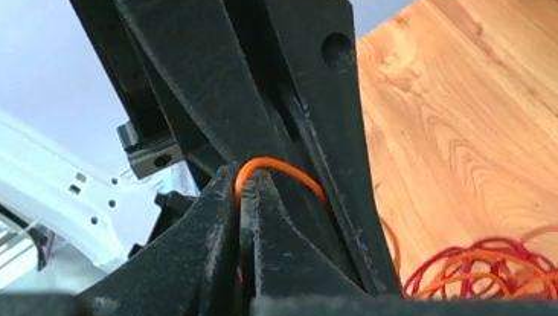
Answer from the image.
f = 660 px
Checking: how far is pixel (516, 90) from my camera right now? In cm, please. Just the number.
59.4

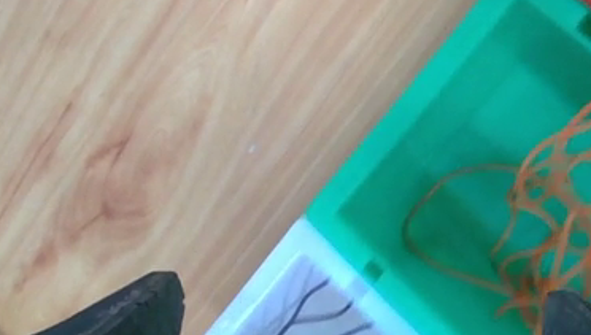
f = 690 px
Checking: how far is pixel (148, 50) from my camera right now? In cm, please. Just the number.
38.7

